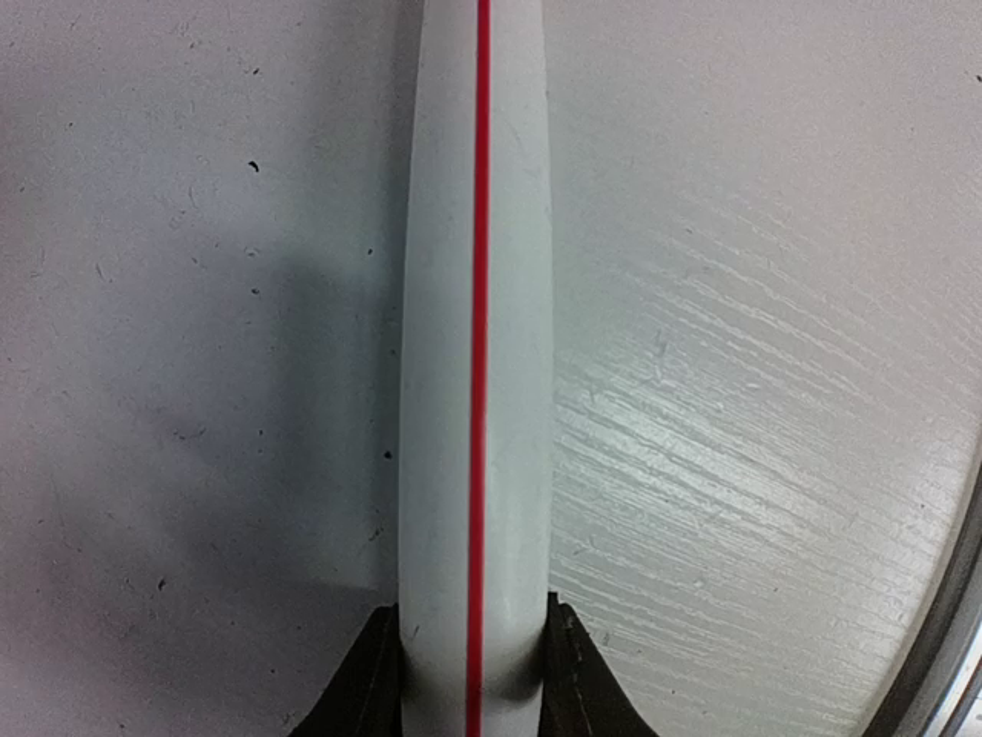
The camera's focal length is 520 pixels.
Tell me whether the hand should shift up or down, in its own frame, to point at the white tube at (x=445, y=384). up
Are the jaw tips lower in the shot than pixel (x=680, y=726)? no
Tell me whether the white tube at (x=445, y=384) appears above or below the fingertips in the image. above
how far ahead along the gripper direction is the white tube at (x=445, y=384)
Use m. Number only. 0.010
